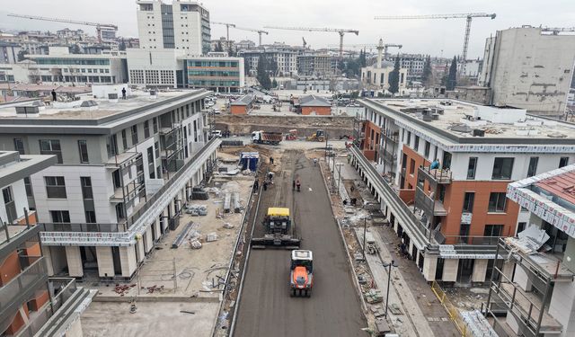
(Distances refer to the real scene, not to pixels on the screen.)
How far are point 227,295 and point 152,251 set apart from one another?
9.76 metres

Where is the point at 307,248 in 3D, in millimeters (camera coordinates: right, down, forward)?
(1920, 7596, 35625)

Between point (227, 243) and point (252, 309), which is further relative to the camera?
point (227, 243)

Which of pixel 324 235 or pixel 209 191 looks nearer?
pixel 324 235

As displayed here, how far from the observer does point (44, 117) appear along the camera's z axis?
1180 inches

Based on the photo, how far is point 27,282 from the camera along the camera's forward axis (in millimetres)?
15625

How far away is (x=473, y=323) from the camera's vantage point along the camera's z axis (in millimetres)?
17328

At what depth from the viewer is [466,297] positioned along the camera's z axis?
28.2 metres

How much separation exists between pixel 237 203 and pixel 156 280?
16170 mm

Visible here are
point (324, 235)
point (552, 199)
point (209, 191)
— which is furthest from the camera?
point (209, 191)

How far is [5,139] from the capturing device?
2638 cm

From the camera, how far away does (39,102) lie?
1506 inches

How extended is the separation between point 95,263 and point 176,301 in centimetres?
835

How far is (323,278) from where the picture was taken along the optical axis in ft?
100

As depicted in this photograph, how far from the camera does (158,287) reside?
28.0m

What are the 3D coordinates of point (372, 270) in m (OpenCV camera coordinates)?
(7.16, 8.63, 31.61)

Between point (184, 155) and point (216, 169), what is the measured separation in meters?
13.0

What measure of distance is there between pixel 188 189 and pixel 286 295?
22.1 metres

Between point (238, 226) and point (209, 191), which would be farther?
point (209, 191)

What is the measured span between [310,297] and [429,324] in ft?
27.2

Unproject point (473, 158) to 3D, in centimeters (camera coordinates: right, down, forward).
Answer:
(1384, -73, 2784)

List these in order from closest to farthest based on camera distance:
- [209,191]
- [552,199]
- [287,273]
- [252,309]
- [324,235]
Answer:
[552,199] → [252,309] → [287,273] → [324,235] → [209,191]

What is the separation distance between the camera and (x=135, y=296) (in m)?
26.8
